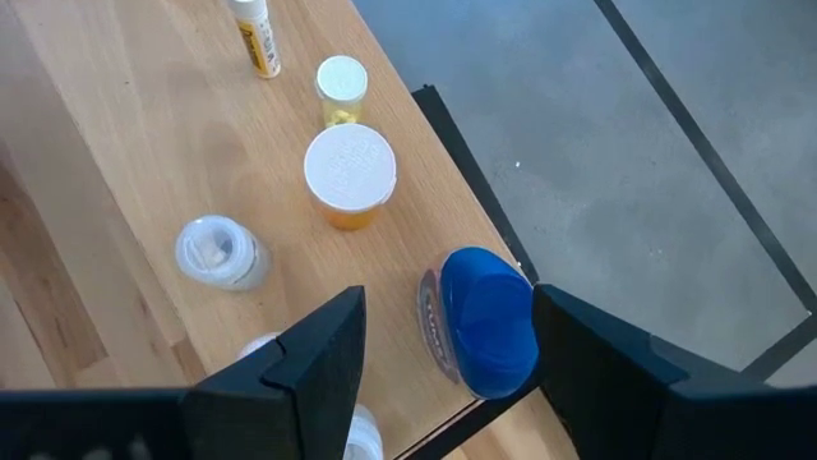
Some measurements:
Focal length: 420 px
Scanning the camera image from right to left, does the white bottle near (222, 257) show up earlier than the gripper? no
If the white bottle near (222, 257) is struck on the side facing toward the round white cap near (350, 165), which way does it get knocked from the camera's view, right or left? left
